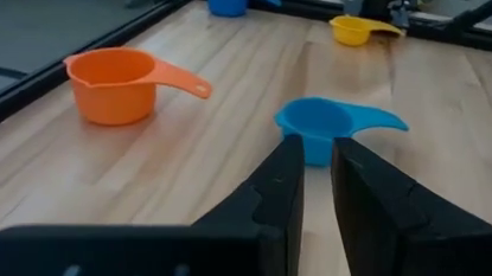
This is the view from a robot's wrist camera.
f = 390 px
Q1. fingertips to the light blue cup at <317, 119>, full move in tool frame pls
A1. right 2.0 centimeters / down 10.9 centimeters / forward 26.5 centimeters

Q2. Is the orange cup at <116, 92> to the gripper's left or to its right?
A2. left

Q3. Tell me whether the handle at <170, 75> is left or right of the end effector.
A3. left

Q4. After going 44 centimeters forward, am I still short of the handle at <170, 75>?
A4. no

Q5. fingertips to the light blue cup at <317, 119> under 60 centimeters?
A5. yes

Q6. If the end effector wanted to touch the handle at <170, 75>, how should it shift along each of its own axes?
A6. left 12.9 centimeters / down 6.4 centimeters / forward 27.3 centimeters

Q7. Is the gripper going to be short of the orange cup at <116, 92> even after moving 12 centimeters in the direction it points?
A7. yes

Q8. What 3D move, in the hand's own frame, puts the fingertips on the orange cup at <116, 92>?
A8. left 17.3 centimeters / down 7.2 centimeters / forward 24.3 centimeters

